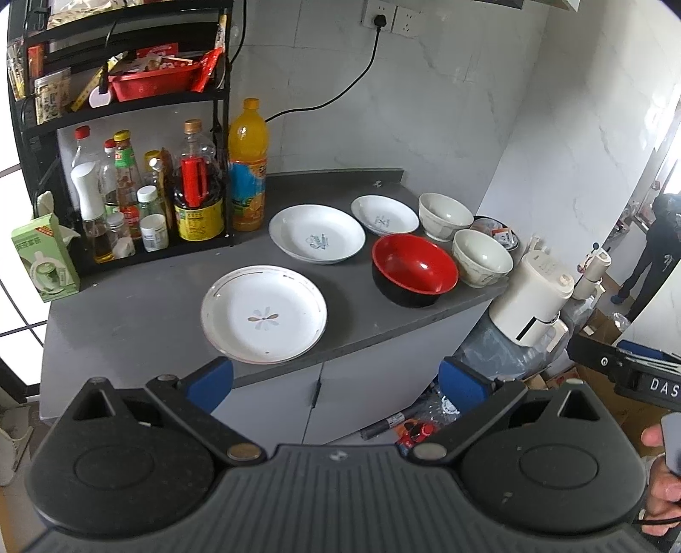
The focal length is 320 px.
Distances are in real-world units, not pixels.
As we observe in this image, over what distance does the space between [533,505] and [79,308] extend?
659 millimetres

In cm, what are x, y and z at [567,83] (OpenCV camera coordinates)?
(86.9, -76.6, 78.9)

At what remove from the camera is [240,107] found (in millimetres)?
623

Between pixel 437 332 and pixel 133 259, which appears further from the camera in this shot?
pixel 437 332

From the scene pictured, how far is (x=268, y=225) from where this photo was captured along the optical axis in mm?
676

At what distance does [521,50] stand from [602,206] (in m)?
0.667

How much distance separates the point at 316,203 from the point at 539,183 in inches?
37.73

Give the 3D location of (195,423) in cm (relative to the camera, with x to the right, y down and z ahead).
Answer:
(-3.6, 3.5, 6.6)

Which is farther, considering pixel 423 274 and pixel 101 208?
pixel 423 274

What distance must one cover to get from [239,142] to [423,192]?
762 mm

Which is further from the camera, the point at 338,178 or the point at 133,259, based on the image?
the point at 338,178

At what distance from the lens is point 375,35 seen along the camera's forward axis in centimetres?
62.4

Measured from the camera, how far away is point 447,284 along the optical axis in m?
0.577

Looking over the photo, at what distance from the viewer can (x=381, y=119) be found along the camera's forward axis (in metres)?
0.820

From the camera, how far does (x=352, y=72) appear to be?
0.680 meters

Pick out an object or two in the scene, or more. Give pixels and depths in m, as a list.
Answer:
- red bowl (414, 269): 0.640 m
- table (128, 314): 0.454 m

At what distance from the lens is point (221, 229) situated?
60.1cm

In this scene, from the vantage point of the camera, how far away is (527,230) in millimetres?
1159
